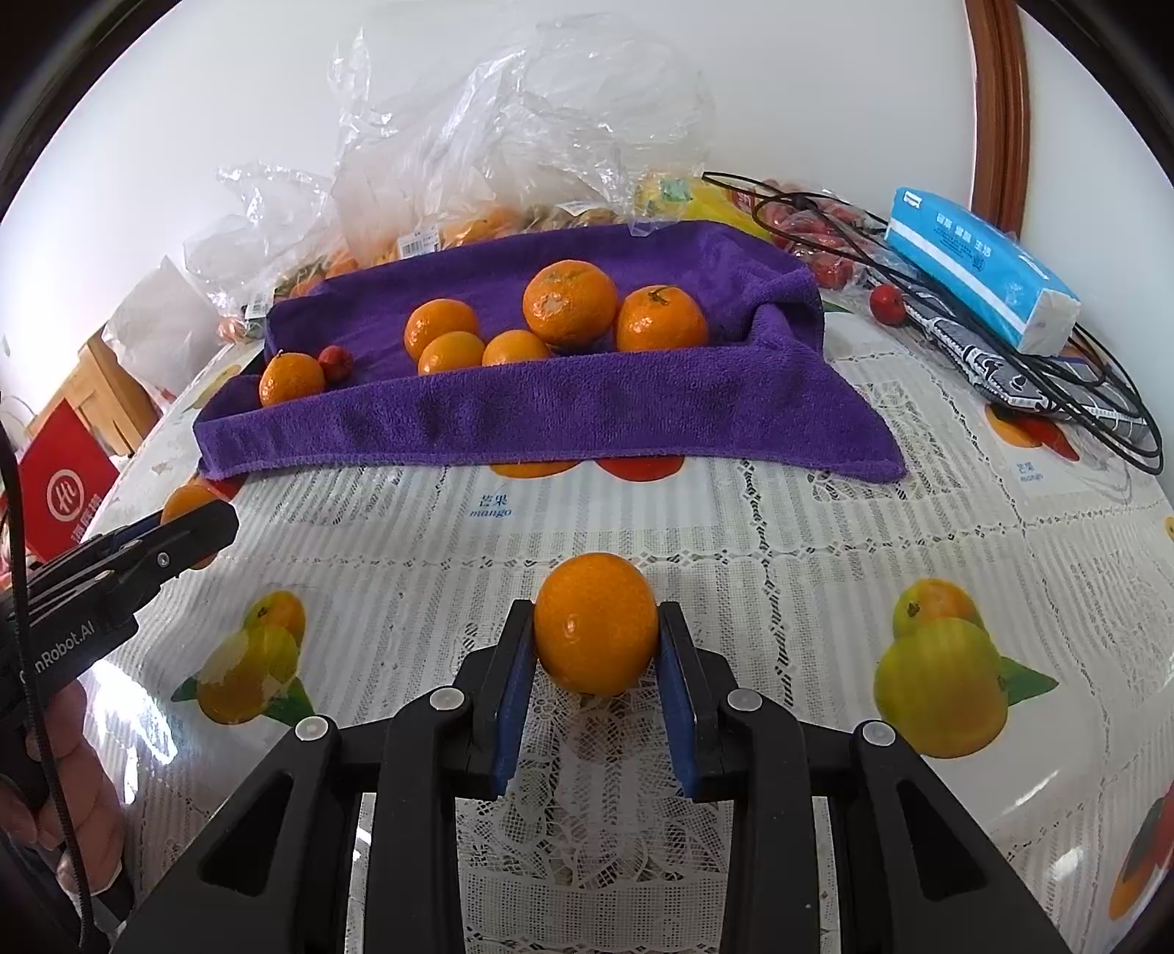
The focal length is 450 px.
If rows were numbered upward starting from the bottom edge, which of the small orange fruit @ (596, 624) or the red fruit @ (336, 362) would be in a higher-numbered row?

the red fruit

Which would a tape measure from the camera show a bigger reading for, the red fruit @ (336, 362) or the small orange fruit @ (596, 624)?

the red fruit

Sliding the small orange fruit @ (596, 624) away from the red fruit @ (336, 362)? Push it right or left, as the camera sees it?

right

